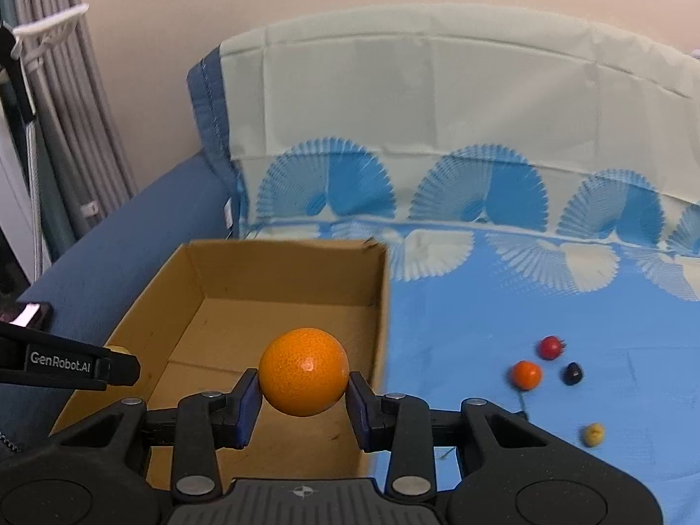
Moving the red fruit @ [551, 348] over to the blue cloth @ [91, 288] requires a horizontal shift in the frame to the left.
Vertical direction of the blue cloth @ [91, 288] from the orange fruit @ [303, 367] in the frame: up
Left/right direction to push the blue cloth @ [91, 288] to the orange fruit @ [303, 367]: right.
